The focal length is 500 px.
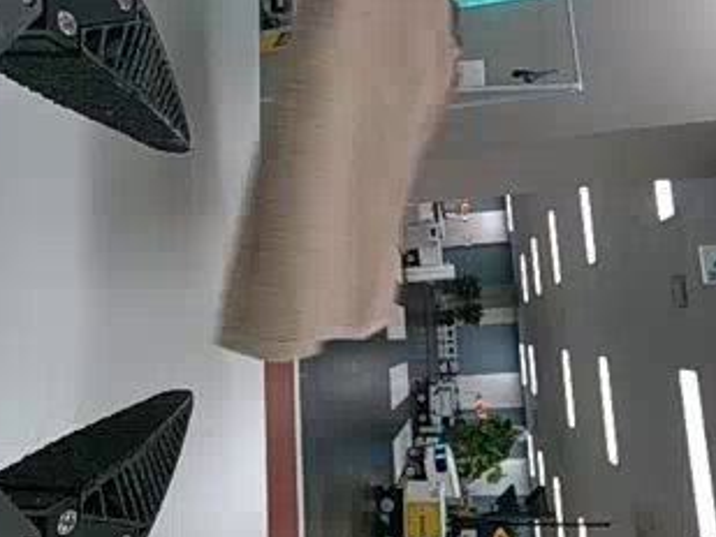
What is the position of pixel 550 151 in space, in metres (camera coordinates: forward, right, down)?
(2.240, 0.877, -0.534)

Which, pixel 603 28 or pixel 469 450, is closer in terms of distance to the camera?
pixel 603 28

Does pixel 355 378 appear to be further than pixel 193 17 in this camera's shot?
Yes

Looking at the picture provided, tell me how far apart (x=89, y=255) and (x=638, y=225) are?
4991 millimetres

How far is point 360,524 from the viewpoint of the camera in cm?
443.9

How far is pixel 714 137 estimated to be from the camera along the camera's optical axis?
2101 millimetres

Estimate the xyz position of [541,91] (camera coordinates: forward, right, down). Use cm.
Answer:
(209.7, 78.1, -75.7)

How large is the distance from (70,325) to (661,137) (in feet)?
7.91

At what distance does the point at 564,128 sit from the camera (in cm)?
208.3

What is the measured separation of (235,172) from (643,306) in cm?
482.8

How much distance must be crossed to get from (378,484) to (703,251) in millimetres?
4017

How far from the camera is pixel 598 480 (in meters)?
6.62

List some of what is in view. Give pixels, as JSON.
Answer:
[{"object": "towel", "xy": [323, 202]}]

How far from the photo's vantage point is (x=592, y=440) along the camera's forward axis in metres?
6.89

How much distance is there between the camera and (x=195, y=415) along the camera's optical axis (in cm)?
47.8

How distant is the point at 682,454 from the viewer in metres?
3.85

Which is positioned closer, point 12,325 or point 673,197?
point 12,325

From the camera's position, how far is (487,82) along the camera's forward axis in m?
2.19
